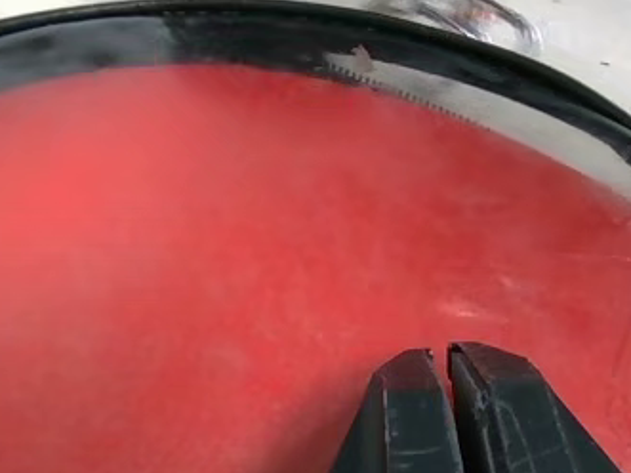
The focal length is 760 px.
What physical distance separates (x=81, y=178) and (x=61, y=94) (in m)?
0.023

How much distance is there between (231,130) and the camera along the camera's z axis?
14.6cm

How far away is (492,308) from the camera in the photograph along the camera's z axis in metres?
0.121

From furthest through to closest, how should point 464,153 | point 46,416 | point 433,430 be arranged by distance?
point 464,153 → point 46,416 → point 433,430

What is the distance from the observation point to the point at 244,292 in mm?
120

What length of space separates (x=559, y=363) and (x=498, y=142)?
4.8 cm

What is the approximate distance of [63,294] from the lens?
0.117 metres

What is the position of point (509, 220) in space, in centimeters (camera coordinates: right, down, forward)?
(3.5, -0.3, 13.3)

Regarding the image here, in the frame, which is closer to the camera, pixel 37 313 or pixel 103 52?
pixel 37 313

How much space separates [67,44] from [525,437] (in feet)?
0.407

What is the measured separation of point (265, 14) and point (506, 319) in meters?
0.085

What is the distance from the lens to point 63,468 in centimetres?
9.9

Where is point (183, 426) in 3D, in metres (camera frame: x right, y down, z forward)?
(-0.018, 0.026, 0.103)

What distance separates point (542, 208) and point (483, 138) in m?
0.020

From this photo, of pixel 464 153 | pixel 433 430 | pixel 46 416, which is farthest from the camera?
pixel 464 153

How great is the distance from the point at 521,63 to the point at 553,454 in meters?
0.101

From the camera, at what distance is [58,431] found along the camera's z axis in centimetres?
10.2

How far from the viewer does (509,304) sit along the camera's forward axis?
0.399ft

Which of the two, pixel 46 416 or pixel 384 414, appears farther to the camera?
pixel 46 416

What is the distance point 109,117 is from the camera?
14.5cm

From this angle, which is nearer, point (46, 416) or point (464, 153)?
point (46, 416)

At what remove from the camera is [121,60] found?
0.510 ft

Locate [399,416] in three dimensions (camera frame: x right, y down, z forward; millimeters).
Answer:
(9, 19, 77)
